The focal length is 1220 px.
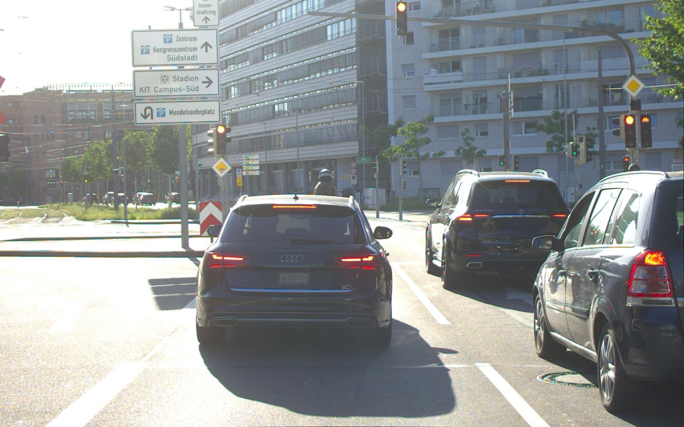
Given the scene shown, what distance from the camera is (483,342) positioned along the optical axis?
11948 mm

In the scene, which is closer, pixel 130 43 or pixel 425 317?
pixel 425 317

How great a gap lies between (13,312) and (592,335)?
30.4 feet

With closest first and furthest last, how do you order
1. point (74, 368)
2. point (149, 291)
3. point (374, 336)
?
1. point (74, 368)
2. point (374, 336)
3. point (149, 291)

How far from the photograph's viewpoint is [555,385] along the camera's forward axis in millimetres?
9310

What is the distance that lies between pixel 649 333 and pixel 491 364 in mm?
3170

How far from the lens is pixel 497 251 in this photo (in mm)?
17248

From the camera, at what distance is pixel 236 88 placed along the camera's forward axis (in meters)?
27.9

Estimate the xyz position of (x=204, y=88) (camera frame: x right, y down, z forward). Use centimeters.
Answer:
(-309, -274, 2788)

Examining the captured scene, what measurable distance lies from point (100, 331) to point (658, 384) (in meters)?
7.20

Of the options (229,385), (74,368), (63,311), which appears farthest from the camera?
(63,311)

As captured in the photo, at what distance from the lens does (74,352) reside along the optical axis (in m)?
11.6

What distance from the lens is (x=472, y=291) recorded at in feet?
58.3

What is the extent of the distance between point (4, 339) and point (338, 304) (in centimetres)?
416

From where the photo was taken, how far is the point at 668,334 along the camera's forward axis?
7.38 meters

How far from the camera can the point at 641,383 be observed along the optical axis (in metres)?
7.82

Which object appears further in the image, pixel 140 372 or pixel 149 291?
pixel 149 291

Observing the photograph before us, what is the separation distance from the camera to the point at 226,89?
1097 inches

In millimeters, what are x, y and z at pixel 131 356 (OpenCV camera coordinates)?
(-1905, 1339, 11183)

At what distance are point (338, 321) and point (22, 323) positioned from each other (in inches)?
206

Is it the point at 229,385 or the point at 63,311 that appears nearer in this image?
the point at 229,385

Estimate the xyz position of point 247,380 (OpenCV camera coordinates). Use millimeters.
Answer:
(-723, 1329, 9521)

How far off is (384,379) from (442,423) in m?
1.81
